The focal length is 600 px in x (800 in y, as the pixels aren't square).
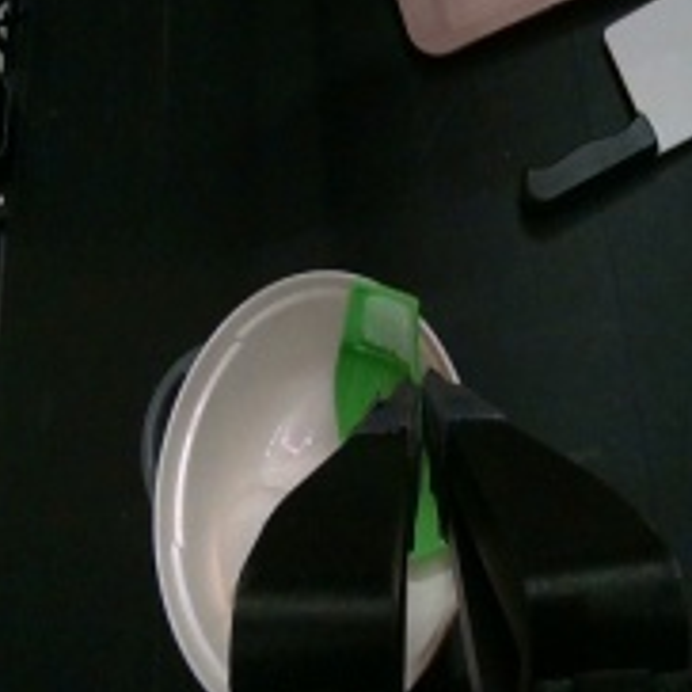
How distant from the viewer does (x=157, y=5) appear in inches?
14.38

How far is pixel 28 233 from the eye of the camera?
0.353 meters

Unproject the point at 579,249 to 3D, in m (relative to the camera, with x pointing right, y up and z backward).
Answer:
(0.099, 0.031, -0.246)

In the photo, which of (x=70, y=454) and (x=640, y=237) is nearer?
(x=640, y=237)

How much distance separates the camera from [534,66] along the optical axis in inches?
10.77

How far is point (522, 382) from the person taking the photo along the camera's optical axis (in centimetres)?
24.1

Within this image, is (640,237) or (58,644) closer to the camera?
(640,237)

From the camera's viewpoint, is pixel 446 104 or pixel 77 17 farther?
pixel 77 17

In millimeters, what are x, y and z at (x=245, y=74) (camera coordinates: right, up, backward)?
(-55, 111, -329)

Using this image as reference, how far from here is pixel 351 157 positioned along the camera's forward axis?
29.4cm

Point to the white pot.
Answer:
[256, 515]

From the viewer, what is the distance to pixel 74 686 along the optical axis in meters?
0.275

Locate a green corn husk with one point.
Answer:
[382, 355]

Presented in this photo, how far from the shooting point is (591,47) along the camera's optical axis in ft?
0.873

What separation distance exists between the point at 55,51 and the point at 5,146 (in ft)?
0.190

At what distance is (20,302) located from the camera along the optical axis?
0.343 meters

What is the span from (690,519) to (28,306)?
33.3 centimetres

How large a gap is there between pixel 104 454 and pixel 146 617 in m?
0.065
